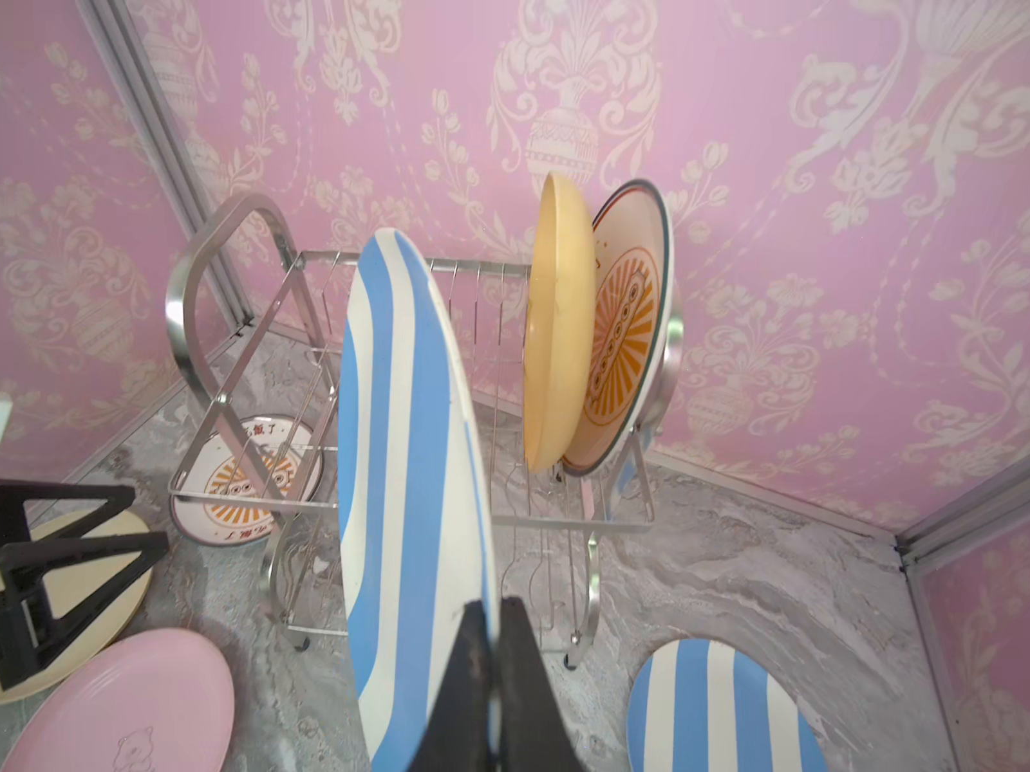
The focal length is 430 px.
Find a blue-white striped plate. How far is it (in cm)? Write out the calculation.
Pixel: (716, 716)
Edges: (629, 705), (795, 705)
Size in pixels = 795 - 629 = 166 px
Physical size ≈ 18.5 cm
Distance from the camera = focal length * physical size / size in pixels = 430 * 18.5 / 166 = 47.9 cm
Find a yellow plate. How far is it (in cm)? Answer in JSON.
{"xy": [562, 271], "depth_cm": 22.5}
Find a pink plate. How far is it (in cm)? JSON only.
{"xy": [141, 711], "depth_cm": 45.0}
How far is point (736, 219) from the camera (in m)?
0.454
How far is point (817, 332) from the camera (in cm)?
49.9
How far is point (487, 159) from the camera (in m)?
0.510
